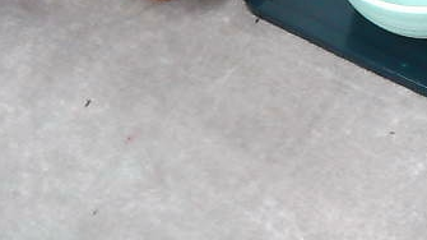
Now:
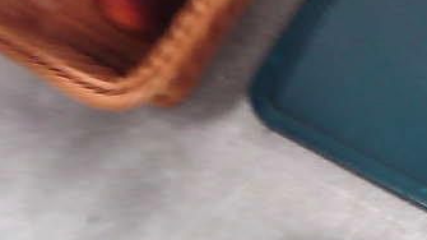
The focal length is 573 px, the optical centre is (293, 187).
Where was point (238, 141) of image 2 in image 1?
[229, 29]
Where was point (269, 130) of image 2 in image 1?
[259, 19]
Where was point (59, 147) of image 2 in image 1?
[57, 39]
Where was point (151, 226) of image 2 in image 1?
[143, 107]
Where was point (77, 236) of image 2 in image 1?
[72, 118]
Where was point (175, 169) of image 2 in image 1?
[167, 56]
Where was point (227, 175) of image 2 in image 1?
[217, 60]
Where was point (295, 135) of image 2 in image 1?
[283, 21]
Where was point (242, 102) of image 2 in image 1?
out of view
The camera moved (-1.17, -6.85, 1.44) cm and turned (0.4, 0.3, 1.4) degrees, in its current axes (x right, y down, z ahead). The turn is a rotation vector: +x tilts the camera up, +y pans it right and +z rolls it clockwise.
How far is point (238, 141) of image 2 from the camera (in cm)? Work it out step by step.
Match in image 1: (229, 29)
Lens distortion: small
Corrected for the turn = (229, 29) rotated by (-0.4, -0.3, -1.4) degrees = (222, 35)
Disparity in y = 35 − 141 = -106 px
Pixels from centre = 35 − 187 = -152 px
Depth = (focal length × move down − pixels from centre × move ahead) / disparity = (573 × (-6.85) − (-152) × 1.44) / (-106) = (-3925.05 − (-218.88)) / (-106) = -3706.17 / (-106) = 35.0 cm
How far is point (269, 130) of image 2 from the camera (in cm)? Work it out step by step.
Match in image 1: (259, 19)
Lens distortion: small
Corrected for the turn = (259, 19) rotated by (-0.4, -0.3, -1.4) degrees = (252, 24)
Disparity in y = 24 − 130 = -106 px
Pixels from centre = 24 − 187 = -163 px
Depth = (focal length × move down − pixels from centre × move ahead) / disparity = (573 × (-6.85) − (-163) × 1.44) / (-106) = (-3925.05 − (-234.72)) / (-106) = -3690.33 / (-106) = 34.8 cm
